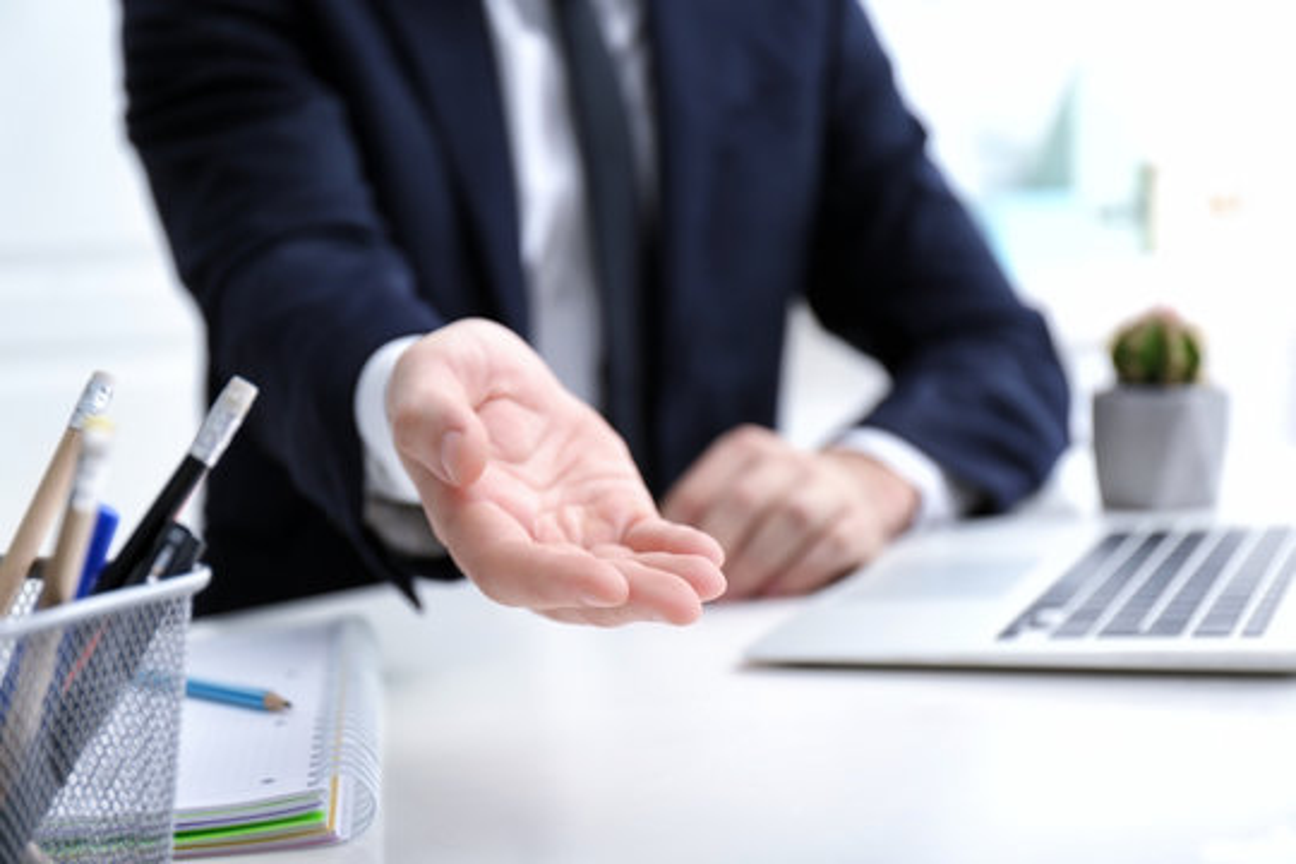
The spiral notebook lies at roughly 1.09 meters from the camera.
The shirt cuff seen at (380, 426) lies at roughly 1.26 meters from the camera.
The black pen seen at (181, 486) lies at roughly 0.90 meters from the camera.
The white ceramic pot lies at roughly 1.66 meters from the camera.
